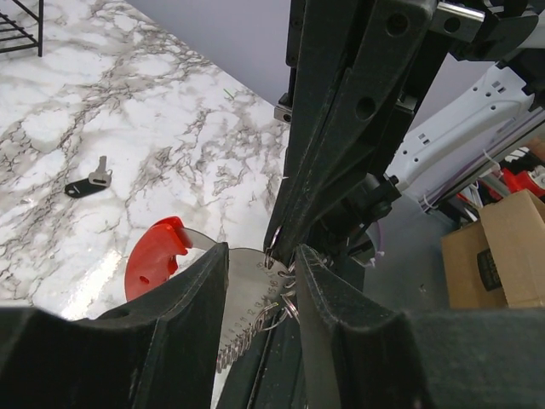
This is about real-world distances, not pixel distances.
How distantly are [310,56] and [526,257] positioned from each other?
550mm

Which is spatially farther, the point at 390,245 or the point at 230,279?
the point at 390,245

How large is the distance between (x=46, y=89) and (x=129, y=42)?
216mm

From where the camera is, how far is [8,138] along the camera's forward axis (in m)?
0.375

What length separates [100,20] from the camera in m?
0.592

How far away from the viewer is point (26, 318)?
3.5 cm

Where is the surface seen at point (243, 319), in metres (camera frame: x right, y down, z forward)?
(-0.017, 0.061, 0.184)

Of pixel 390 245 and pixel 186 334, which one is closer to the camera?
pixel 186 334

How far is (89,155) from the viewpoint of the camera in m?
0.416

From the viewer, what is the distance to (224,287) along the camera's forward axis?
0.138 meters

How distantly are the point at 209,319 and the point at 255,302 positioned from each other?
0.071 metres

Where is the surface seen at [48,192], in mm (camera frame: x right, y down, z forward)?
(-248, -17, 361)

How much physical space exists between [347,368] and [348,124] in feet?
0.370

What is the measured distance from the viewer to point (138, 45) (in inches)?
23.88

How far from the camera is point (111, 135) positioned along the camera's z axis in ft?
1.487

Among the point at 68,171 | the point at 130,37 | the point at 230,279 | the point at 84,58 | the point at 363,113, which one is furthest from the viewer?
the point at 130,37

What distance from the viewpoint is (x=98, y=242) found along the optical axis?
359 mm
